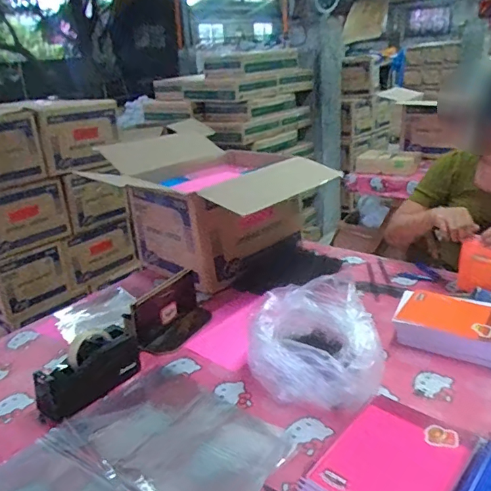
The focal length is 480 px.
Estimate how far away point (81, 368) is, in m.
0.91
